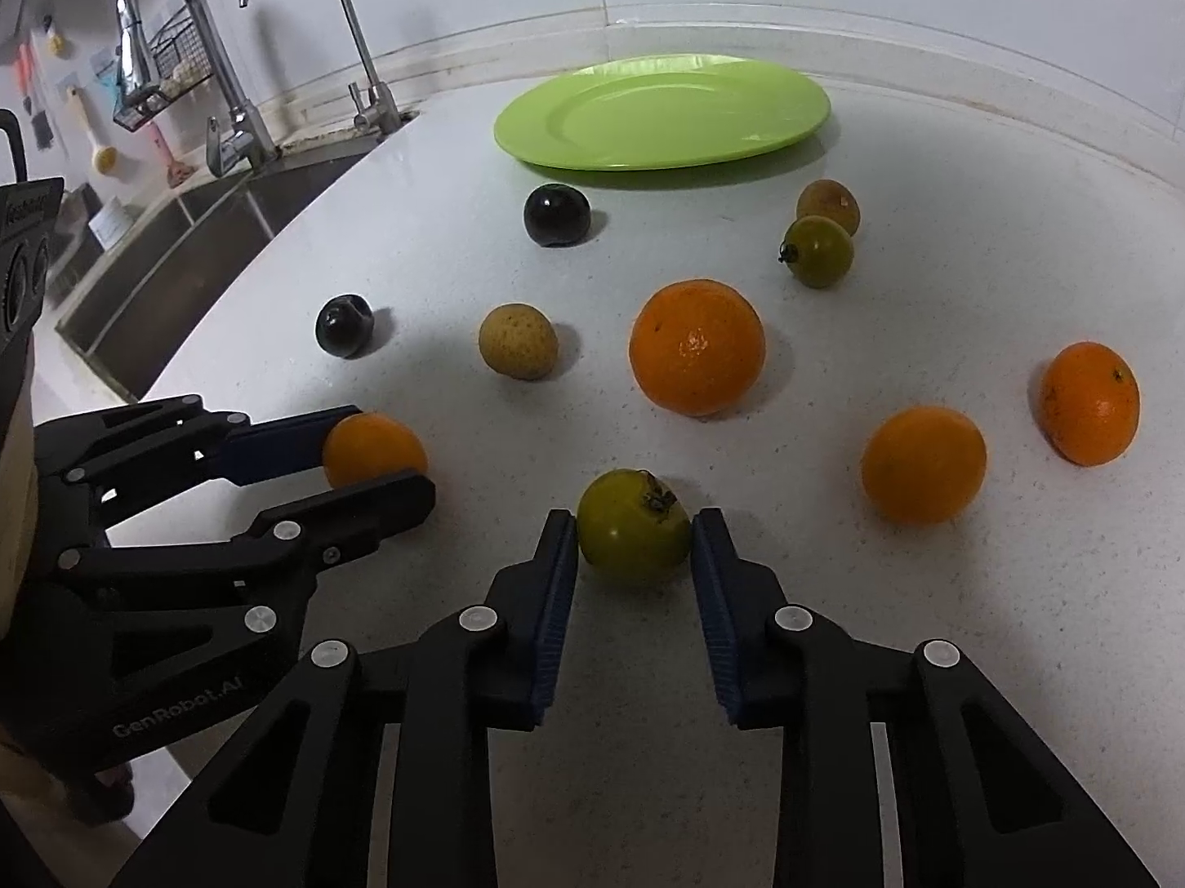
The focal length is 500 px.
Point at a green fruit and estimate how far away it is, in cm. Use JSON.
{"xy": [631, 521], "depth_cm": 11.1}
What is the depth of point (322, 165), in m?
0.44
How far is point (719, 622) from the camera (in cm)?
8.3
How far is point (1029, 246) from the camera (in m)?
0.19
